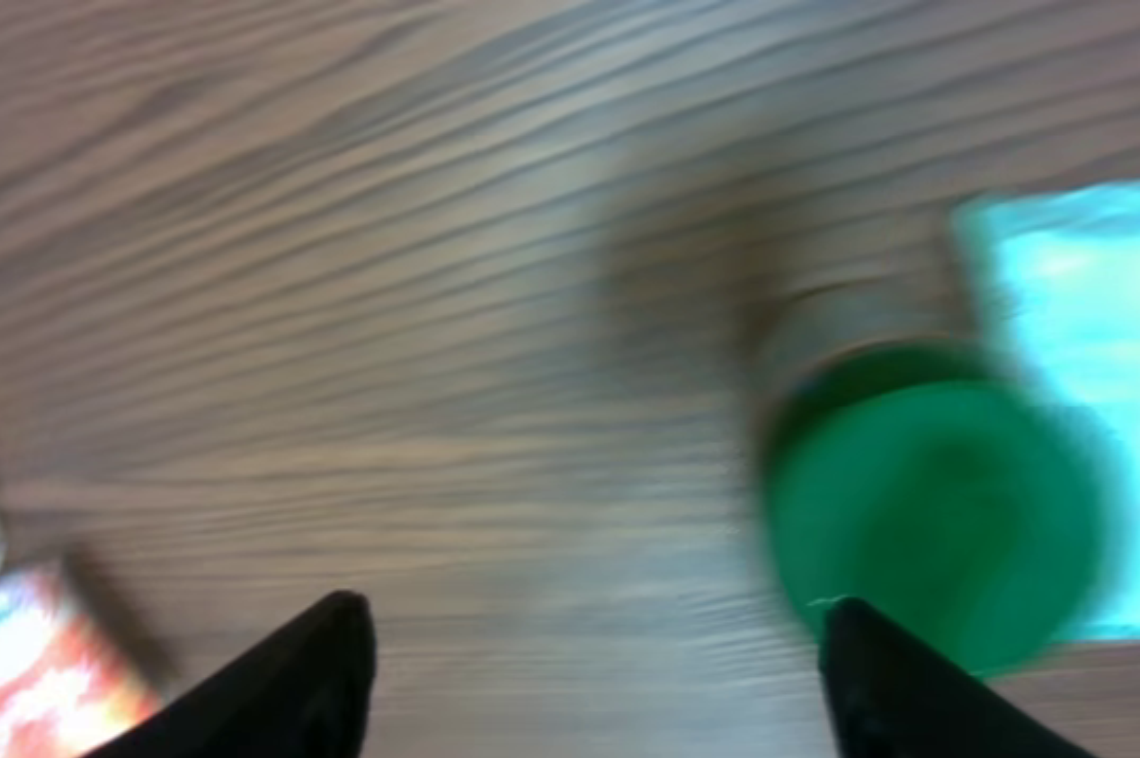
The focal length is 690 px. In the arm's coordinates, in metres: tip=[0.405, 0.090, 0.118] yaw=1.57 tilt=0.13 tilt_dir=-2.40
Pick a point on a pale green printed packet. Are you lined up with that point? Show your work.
Pale green printed packet: at (1126, 272)
Spot straight below the gripper: (643, 362)
Offset right in the picture ~ 0.125 m
Offset up in the picture ~ 0.033 m
Picture right, in the arm's axes = (cos(yaw), sin(yaw)) = (cos(1.57), sin(1.57)) = (0.001, 1.000)
Picture up, in the arm's axes = (-sin(yaw), cos(yaw)) = (-1.000, 0.001)
Move = offset right * picture right + offset up * picture up = 0.125 * (0.001, 1.000) + 0.033 * (-1.000, 0.001) = (-0.033, 0.125) m
New position = tip + move = (0.405, 0.090) + (-0.033, 0.125) = (0.372, 0.215) m
Distance to move = sqrt((-0.033)**2 + 0.125**2) = 0.129 m
Lined up (within 0.02 m)? 0.129 >= 0.02, so no
